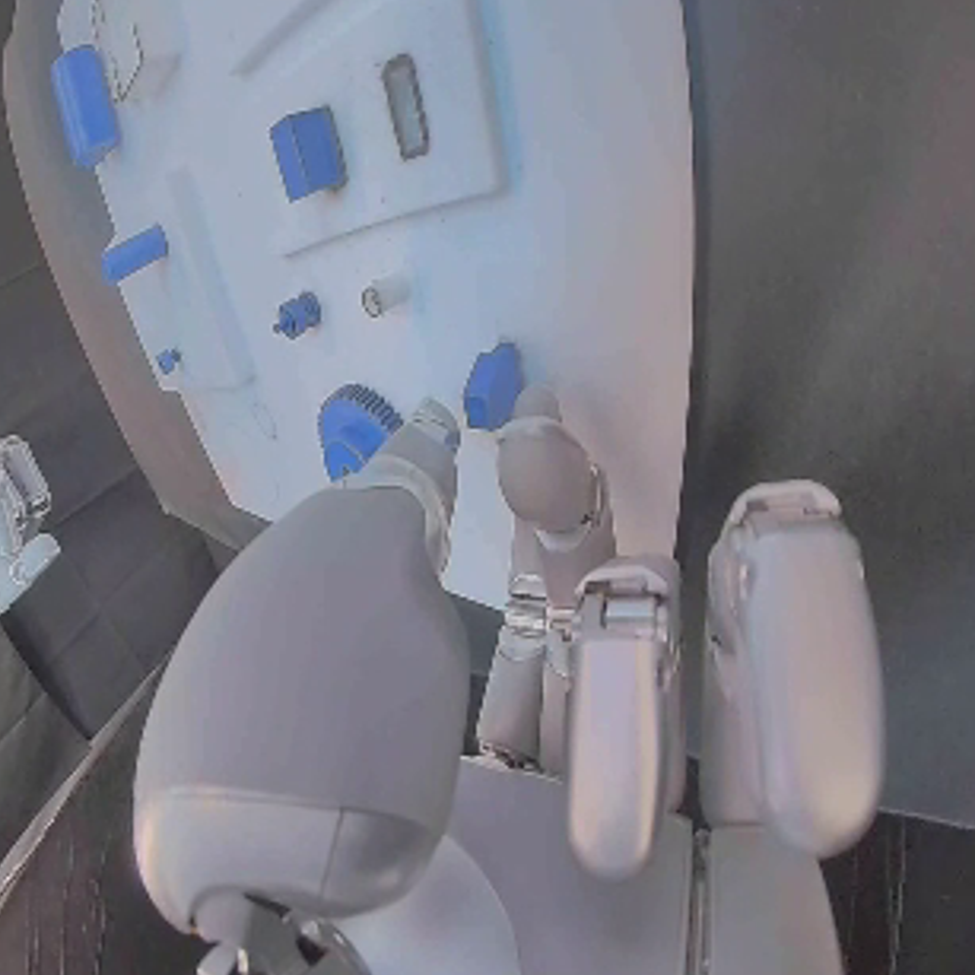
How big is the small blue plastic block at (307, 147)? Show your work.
Physical size ≈ 2.2 cm
Edge pixels: (297, 112), (319, 188)
Apparent size = √((319 - 297)² + (188 - 112)²) = 79 px
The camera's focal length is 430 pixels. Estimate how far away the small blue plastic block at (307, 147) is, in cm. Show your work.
Distance = focal length × physical size / apparent size = 430 × 2.2 / 79 = 12.0 cm
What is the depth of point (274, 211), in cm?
15.9
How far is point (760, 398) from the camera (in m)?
0.110
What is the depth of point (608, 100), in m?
0.085
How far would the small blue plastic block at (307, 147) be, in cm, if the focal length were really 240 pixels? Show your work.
Distance = focal length × physical size / apparent size = 240 × 2.2 / 79 = 6.7 cm
